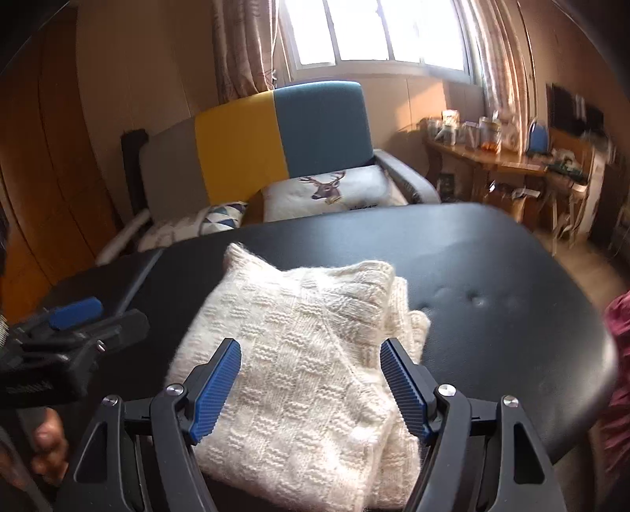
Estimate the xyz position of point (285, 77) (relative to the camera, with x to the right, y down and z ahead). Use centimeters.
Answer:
(-12.6, -100.8, 92.9)

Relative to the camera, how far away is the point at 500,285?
0.932ft

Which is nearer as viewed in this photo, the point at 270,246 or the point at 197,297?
the point at 197,297

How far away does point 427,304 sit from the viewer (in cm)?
29.3

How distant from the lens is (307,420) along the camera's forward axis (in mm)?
147

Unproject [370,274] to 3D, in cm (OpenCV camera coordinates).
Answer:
(5.7, 0.0, 22.6)

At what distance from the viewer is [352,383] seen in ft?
0.541

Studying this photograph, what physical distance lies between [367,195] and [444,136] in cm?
66.8

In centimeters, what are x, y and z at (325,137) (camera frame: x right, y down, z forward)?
(6.3, -57.4, 89.6)

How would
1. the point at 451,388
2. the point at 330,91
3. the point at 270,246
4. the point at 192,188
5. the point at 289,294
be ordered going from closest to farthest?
the point at 451,388 < the point at 289,294 < the point at 270,246 < the point at 330,91 < the point at 192,188

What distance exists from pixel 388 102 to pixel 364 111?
32.9 cm

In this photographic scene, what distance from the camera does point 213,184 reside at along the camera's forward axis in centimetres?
98.5

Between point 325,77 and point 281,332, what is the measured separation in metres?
1.332

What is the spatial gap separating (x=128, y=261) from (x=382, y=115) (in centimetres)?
133.0

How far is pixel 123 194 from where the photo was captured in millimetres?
1223

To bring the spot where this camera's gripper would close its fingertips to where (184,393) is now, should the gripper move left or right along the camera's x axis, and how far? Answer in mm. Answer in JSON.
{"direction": "left", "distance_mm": 46}

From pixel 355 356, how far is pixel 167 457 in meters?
0.159

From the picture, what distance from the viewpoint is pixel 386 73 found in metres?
0.910

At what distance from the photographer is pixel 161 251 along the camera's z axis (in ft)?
1.862

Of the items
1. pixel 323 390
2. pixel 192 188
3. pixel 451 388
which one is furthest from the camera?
pixel 192 188

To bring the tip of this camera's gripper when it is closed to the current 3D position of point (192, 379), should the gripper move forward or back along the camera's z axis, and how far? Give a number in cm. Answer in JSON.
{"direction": "back", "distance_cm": 4.8}

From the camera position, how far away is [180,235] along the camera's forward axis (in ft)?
2.695

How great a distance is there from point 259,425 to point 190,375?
0.313ft

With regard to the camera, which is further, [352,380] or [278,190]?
[278,190]

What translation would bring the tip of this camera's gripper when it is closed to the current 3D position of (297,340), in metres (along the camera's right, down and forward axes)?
(-0.011, 0.018, 0.065)

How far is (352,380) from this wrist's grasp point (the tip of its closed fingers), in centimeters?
6.4

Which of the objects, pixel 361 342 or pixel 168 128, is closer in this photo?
pixel 361 342
